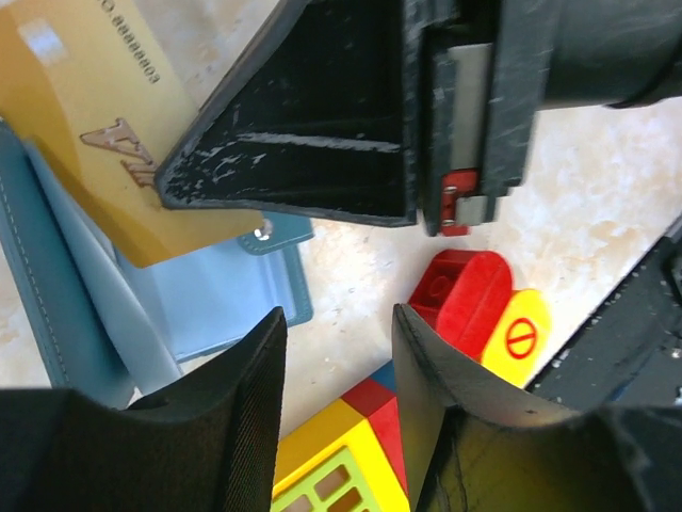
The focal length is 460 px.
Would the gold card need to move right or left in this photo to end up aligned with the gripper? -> Right
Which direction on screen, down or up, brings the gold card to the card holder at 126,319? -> Down
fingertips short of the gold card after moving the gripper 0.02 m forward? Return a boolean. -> True
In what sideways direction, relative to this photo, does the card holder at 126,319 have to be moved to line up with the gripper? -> Right
